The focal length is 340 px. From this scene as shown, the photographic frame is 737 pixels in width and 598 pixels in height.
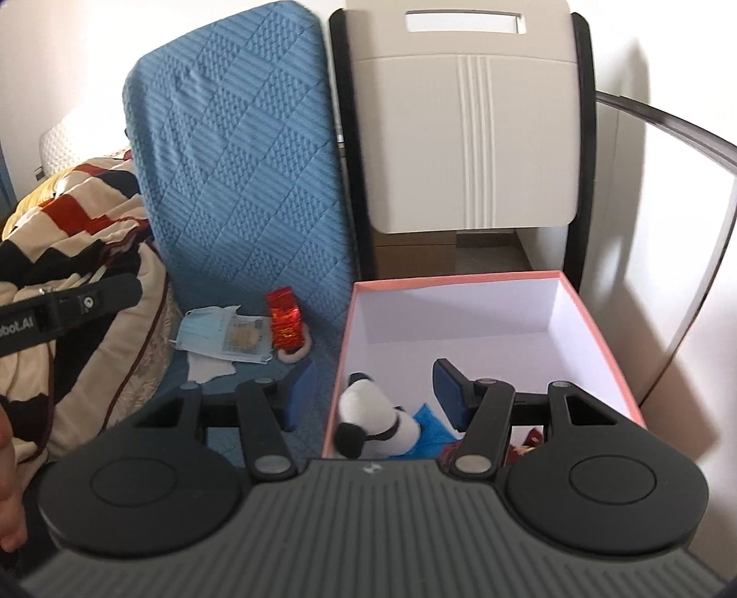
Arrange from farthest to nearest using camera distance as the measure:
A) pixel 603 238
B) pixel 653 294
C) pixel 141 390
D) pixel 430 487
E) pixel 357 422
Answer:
pixel 603 238
pixel 141 390
pixel 653 294
pixel 357 422
pixel 430 487

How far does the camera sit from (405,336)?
0.53 meters

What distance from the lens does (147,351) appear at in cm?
48.8

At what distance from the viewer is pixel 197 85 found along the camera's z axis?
1.245 ft

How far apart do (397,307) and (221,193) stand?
31.3cm

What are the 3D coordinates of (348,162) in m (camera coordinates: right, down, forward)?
(-0.032, -0.152, 0.412)

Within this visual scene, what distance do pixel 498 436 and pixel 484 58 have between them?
1.387 feet

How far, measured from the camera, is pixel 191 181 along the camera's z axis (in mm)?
457

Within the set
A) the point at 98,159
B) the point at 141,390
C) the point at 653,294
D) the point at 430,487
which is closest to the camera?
the point at 430,487

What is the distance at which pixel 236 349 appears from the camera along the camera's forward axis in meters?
0.53

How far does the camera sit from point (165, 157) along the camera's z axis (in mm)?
439

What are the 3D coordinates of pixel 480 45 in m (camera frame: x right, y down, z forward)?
(0.129, -0.288, 0.328)

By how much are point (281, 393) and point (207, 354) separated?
1.673 feet

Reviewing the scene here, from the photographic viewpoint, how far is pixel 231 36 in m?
0.34

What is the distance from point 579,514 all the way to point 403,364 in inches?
18.44

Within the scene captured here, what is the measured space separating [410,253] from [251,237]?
0.59m

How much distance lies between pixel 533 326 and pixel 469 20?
0.46 metres

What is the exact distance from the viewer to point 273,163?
1.411ft

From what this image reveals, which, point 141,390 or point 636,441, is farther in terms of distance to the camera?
point 141,390

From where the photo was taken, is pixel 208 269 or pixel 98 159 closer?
pixel 208 269

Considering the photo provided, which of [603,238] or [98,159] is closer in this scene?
[603,238]

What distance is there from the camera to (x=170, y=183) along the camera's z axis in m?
0.46

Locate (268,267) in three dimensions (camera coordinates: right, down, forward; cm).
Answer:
(-16.8, -2.4, 52.3)
